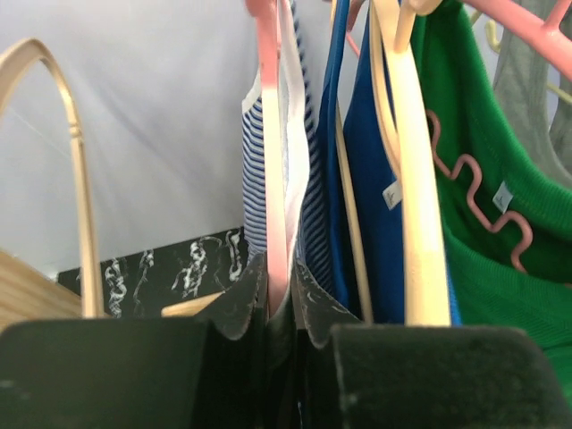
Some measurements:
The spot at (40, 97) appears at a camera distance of 14.8 inches.
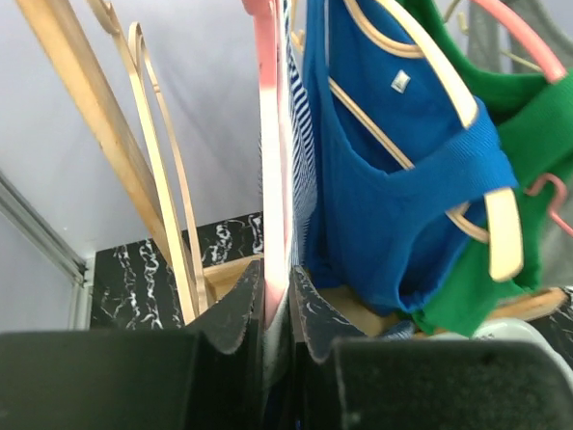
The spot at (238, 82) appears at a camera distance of 23.2 inches.
